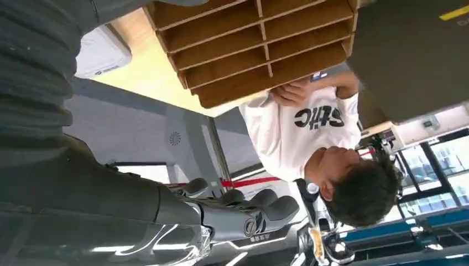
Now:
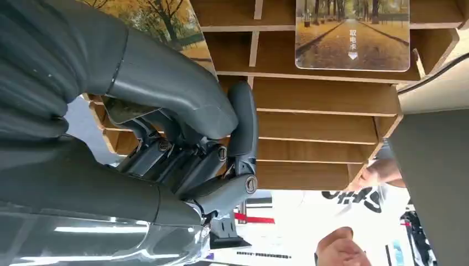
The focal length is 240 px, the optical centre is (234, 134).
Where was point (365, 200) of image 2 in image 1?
[329, 120]
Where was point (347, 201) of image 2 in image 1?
[316, 126]
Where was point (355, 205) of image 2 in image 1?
[322, 126]
